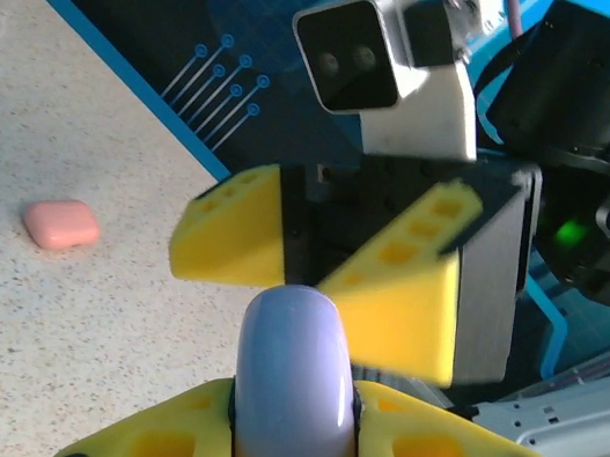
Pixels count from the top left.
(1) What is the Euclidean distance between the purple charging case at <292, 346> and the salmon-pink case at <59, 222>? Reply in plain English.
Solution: My estimate is 359 millimetres.
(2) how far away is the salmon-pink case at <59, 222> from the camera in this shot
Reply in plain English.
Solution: 367 millimetres or so.
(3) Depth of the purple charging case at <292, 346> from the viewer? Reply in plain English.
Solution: It's roughly 72 millimetres from the lens.
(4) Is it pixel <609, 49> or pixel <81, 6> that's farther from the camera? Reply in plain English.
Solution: Pixel <81, 6> is further.
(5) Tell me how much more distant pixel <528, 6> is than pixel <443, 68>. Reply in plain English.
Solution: by 390 millimetres
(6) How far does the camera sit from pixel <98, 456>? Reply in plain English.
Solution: Depth: 64 millimetres.
